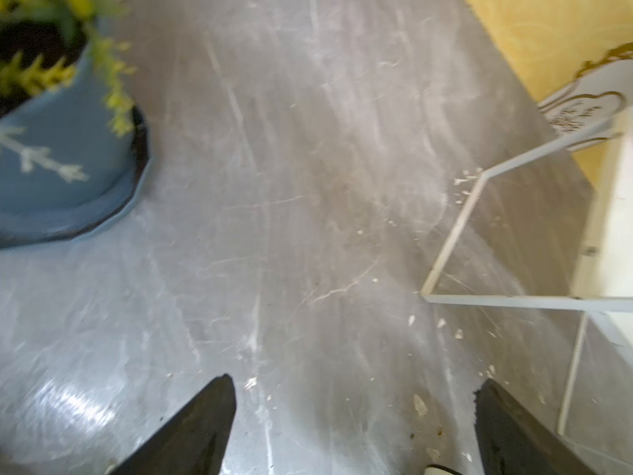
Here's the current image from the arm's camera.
Which way should you move, and how far in each direction, so you point directly at the blue pot at (44, 215)?
Left by 20.1 cm / up by 1.6 cm
Teleop check — nudging the hand 5.2 cm forward, would it still be short of the blue pot at (44, 215)?
Yes
